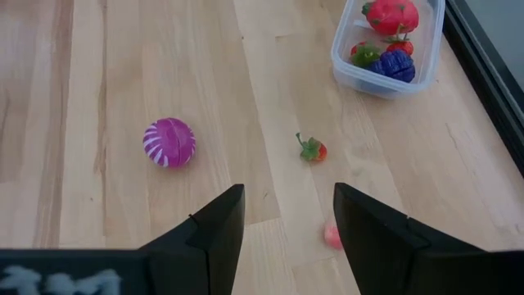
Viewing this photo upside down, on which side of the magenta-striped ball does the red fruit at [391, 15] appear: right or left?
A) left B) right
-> A
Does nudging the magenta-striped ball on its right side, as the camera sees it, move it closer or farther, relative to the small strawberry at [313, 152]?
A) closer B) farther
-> B
